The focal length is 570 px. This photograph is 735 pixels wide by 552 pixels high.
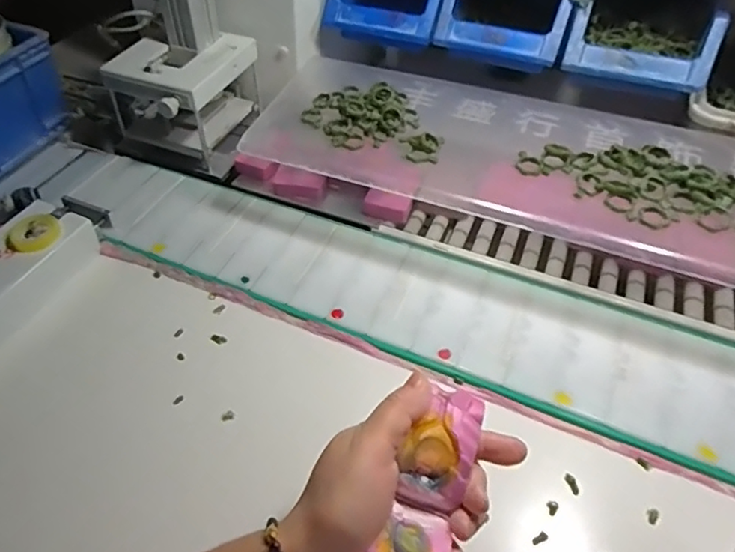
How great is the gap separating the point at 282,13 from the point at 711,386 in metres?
0.541

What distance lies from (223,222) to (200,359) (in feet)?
0.511

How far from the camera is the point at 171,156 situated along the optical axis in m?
0.652

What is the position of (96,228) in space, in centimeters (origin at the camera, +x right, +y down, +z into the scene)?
(-26.9, -4.8, 54.1)

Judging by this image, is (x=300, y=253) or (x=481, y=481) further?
(x=300, y=253)

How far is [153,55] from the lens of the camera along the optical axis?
0.612 metres

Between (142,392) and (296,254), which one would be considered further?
(296,254)

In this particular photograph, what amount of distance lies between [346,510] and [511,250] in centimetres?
34.9

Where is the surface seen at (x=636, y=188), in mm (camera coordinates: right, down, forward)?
(209, -71, 465)

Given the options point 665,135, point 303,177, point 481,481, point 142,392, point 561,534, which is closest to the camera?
point 481,481

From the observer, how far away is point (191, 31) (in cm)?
59.6

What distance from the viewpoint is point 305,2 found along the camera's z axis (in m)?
0.608

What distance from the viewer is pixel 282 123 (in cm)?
53.1

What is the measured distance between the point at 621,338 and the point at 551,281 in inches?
3.21

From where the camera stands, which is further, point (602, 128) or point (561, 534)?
point (602, 128)

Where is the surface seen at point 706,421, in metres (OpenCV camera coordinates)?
(0.243, 0.103, 0.451)

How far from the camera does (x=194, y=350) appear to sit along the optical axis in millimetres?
480

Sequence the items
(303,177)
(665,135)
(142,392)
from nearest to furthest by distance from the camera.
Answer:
1. (142,392)
2. (665,135)
3. (303,177)

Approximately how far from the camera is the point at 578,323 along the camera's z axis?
1.641ft

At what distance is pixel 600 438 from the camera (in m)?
0.451

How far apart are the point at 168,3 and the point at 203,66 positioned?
0.076m

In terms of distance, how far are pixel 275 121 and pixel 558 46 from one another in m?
0.281

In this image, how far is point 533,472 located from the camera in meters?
0.426
